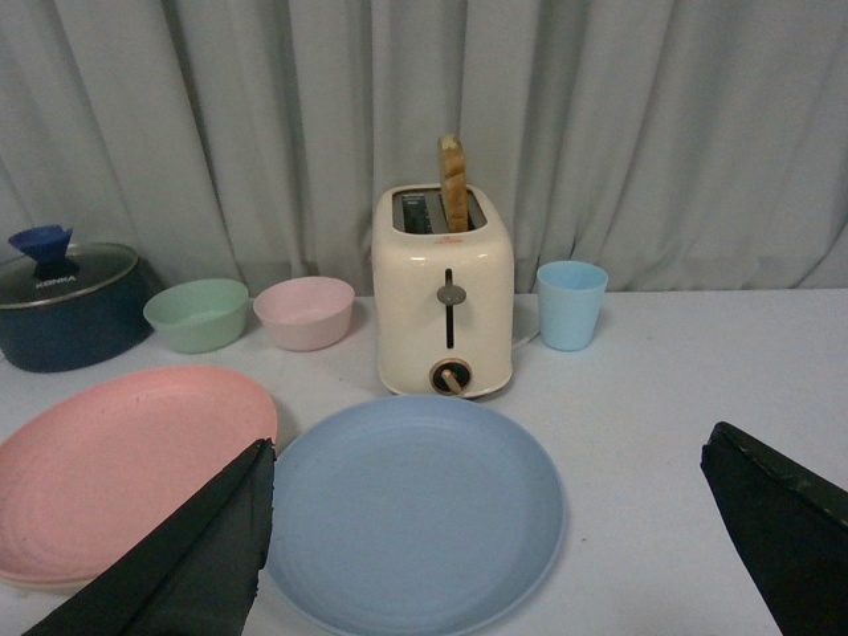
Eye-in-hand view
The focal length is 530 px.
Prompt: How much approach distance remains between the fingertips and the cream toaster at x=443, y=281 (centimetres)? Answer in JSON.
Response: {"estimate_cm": 33.2}

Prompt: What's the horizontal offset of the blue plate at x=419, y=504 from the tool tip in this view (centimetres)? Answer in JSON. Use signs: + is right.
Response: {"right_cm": -1.3}

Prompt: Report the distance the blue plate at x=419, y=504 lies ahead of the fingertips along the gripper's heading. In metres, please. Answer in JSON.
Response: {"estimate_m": 0.211}

